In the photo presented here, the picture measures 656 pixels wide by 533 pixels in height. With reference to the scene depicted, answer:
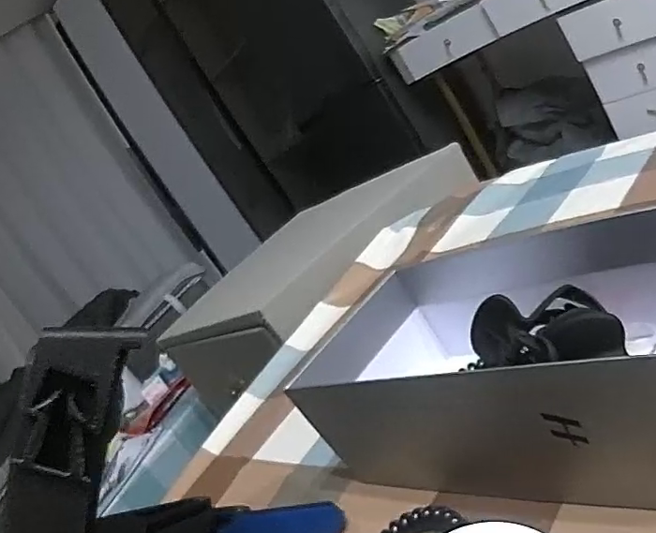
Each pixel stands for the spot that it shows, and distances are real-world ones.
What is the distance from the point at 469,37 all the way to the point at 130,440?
1492mm

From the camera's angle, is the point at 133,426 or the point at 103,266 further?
the point at 103,266

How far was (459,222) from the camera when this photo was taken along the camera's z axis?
0.547m

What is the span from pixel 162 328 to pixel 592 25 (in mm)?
1566

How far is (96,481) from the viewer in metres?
0.138

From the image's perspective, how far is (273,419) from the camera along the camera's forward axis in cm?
41.8

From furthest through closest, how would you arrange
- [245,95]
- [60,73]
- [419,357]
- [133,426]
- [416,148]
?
[60,73]
[245,95]
[416,148]
[133,426]
[419,357]

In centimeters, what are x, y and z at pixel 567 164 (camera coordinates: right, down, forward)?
(22.8, -10.9, 53.4)

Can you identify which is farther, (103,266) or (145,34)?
(103,266)

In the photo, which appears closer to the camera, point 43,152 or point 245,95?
point 245,95

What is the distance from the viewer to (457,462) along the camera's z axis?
0.665 feet

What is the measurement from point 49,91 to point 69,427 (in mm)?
3815

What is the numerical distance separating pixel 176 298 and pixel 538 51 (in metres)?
1.558

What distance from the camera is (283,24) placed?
214.7cm

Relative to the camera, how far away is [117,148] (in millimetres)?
3401

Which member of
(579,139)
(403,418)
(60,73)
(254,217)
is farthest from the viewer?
(60,73)

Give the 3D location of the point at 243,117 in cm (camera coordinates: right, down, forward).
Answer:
(-42.6, -70.8, 267.7)

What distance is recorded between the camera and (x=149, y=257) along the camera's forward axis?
350.7cm

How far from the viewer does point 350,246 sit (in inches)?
24.05

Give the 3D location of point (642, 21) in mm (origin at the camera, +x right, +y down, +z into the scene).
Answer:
(795, -740, 1350)

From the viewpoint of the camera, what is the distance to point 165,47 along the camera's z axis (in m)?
2.735

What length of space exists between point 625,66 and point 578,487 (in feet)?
5.368

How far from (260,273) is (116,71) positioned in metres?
2.849
